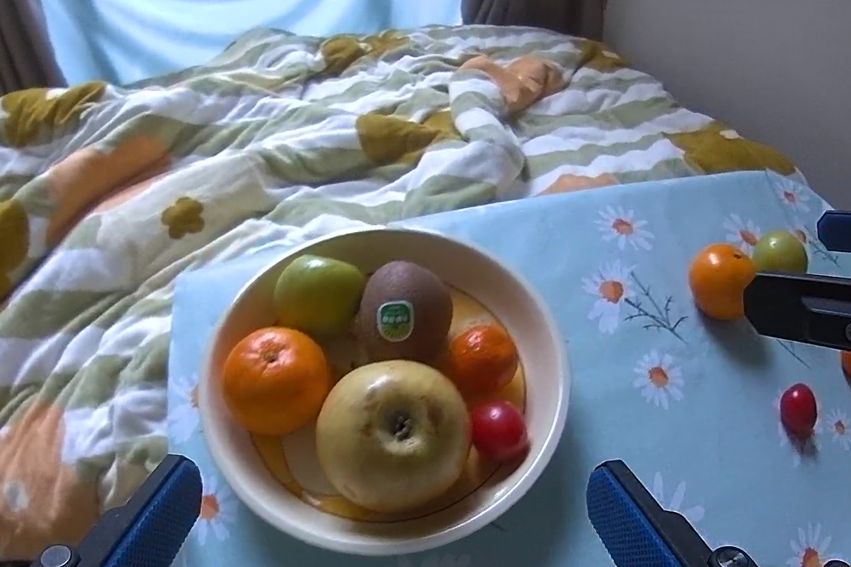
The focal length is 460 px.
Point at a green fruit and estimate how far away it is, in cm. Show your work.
Position in the image: (319, 292)
Endpoints: (276, 281), (357, 308)
Span in pixels = √((357 − 276)² + (308 − 281)²) = 85 px
Physical span ≈ 4.8 cm
Distance = focal length × physical span / span in pixels = 460 × 4.8 / 85 = 26.0 cm
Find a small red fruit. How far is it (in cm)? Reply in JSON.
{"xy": [500, 433], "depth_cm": 21.1}
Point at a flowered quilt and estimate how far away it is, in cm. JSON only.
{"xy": [38, 282], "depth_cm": 52.5}
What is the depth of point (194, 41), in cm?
111.0
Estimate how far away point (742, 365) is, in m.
0.260
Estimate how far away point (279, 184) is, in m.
0.659
